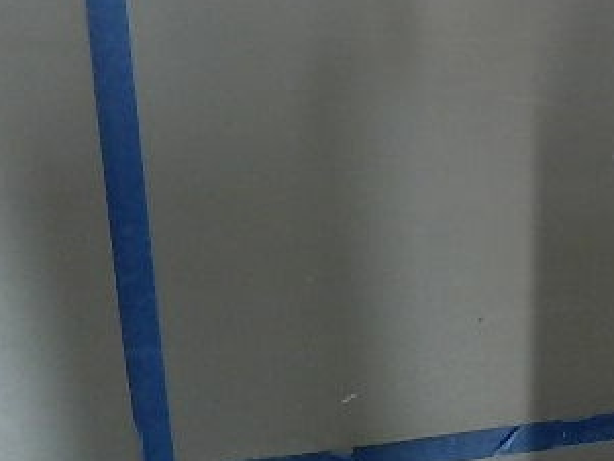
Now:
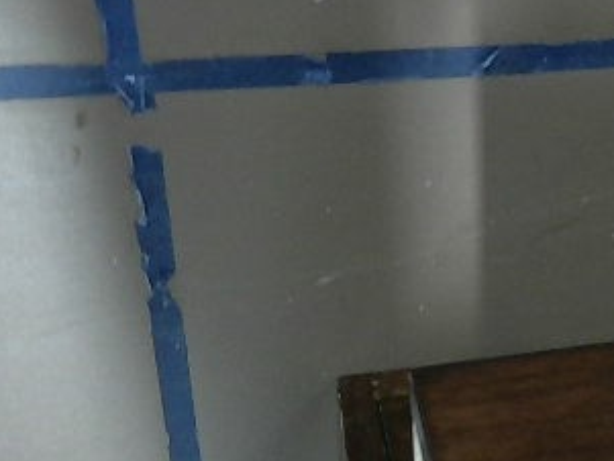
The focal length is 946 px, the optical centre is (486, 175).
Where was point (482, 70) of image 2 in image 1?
[503, 450]
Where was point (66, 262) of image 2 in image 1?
out of view
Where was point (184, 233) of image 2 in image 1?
out of view
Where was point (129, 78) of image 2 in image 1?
out of view
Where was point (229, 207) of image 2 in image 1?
out of view
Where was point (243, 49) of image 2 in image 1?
[273, 452]
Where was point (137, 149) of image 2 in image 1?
out of view
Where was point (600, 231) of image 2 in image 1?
out of view
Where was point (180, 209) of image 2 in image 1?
out of view
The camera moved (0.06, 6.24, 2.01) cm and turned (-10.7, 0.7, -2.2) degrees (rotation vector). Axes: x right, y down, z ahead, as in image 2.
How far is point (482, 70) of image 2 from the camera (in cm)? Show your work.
In image 1: (503, 450)
Lens distortion: small
Corrected for the turn = (503, 450) rotated by (10.7, -0.7, 2.2) degrees = (484, 266)
Parallax in y = 266 - 70 = 196 px
Pixels from centre = 266 - 175 = 91 px
Depth = (focal length * move down - pixels from centre * move ahead) / parallax = (946 * 6.24 - 91 * 2.01) / 196 = (5903.04 - 182.91) / 196 = 5720.13 / 196 = 29.2 cm
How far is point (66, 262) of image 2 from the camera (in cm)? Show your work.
In image 1: out of view, so can't triangulate
Estimated depth: about 28.8 cm
